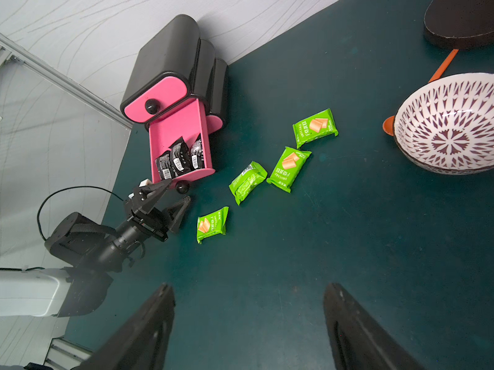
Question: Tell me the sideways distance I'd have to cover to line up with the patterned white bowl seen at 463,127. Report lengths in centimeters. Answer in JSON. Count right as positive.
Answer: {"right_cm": 26.8}

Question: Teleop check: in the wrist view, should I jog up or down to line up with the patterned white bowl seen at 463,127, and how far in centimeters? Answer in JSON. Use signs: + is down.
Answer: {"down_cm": -2.9}

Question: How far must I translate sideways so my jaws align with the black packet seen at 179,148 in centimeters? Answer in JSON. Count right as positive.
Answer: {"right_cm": -14.2}

